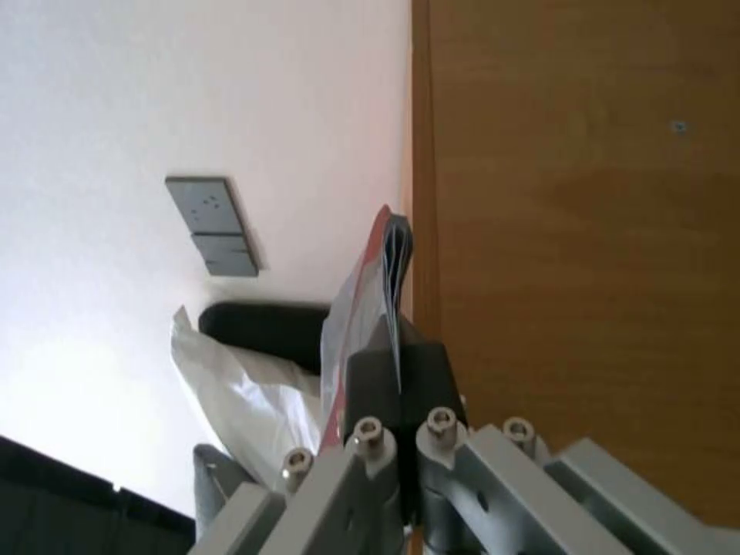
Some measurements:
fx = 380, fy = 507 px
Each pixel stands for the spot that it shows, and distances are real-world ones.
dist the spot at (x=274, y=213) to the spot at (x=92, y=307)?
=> 20.5 in.
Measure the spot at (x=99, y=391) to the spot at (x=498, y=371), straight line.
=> 53.0 in.
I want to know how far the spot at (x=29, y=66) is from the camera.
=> 16.3 in.
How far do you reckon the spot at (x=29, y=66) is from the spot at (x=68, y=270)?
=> 15.0 in.
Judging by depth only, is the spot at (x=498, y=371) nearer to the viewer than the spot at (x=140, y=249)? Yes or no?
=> Yes.
